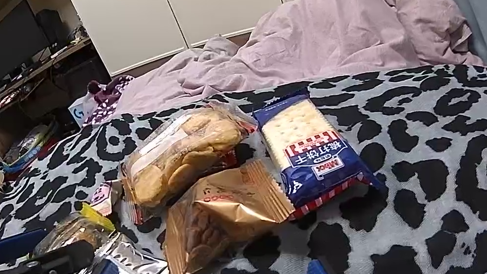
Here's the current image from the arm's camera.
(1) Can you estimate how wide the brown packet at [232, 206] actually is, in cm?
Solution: ~3.9 cm
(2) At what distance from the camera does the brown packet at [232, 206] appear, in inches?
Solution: ~5.8 in
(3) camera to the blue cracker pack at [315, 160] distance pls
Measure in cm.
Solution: ~16.5 cm
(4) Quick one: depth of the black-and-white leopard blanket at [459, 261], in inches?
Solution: ~4.2 in
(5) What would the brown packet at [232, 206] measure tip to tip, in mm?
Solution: ~72 mm
